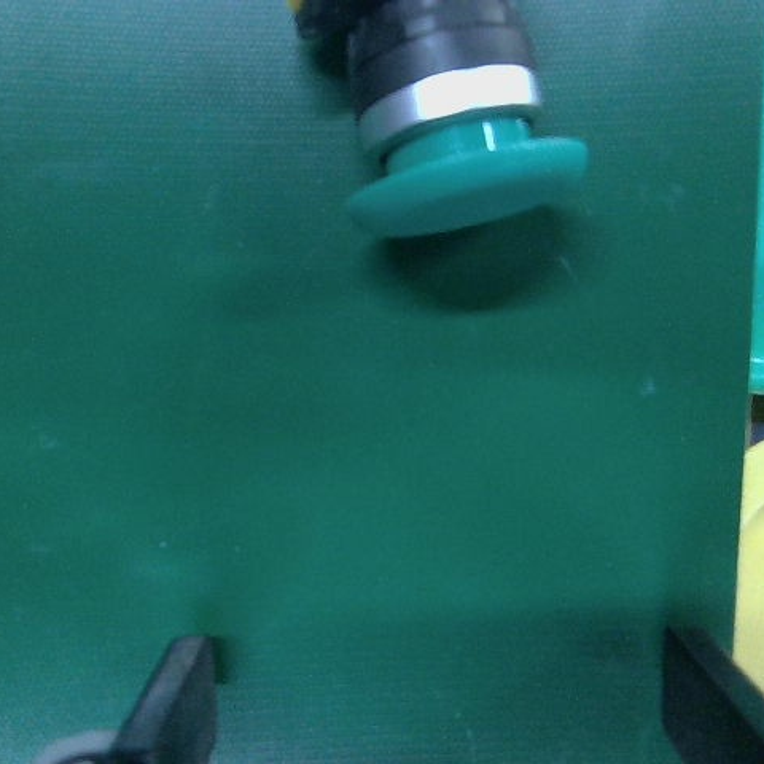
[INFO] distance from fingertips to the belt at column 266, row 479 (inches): 2.2
